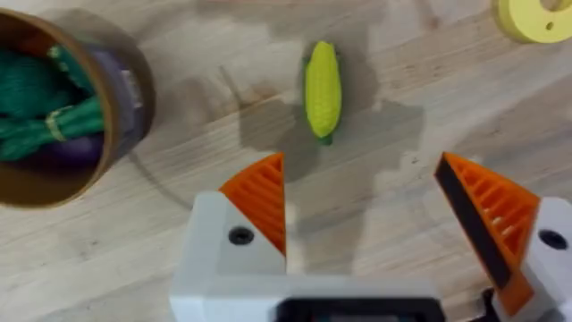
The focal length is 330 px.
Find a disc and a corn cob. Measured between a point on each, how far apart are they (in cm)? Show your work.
Disc: pixel (536, 18), depth ≈ 30.5 cm
Corn cob: pixel (322, 88), depth ≈ 30.0 cm
Gap across the image ≈ 21.2 cm
Depth gap = 30.5 - 30.0 = 0.5 cm
Straight-line distance = √(gap across the image² + depth gap²) = √(21.2² + 0.5²) = 21.2 cm
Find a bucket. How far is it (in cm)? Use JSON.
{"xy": [112, 134], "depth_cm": 23.8}
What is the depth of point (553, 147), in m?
0.34
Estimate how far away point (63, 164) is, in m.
0.30
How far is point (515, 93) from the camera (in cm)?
33.1
